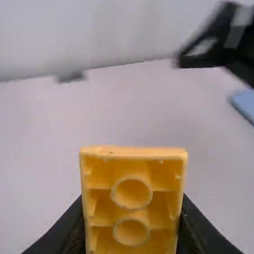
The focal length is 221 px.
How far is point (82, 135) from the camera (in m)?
0.383
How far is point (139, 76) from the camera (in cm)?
54.7
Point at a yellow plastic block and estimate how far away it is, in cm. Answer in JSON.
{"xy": [133, 216], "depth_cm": 7.5}
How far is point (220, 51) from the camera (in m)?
0.220
